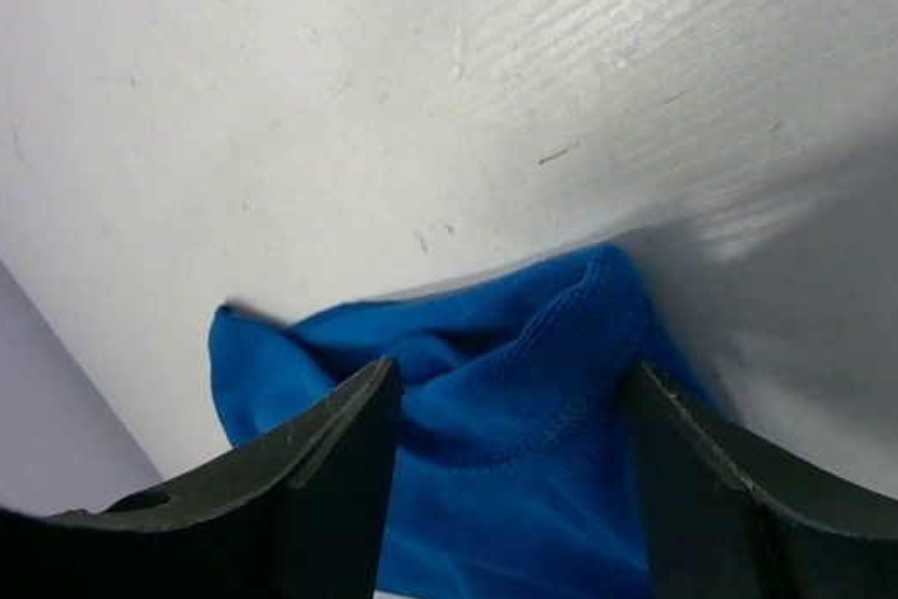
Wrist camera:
Question: What's the camera's distance to the blue towel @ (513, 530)?
Answer: 0.219 m

